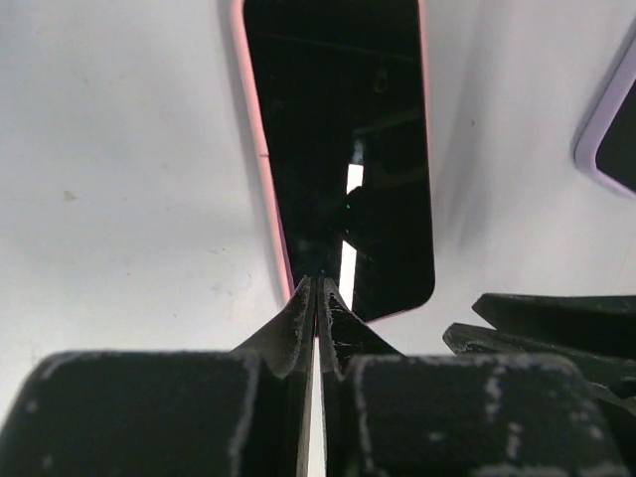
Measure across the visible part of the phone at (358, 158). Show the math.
True size: about 7.6 cm
Endpoints: (258, 161), (427, 156)
Size in the image = sqrt((427 - 258)^2 + (161 - 156)^2) = 169 px
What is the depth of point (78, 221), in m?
0.15
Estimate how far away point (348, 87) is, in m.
0.16
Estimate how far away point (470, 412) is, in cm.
3.1
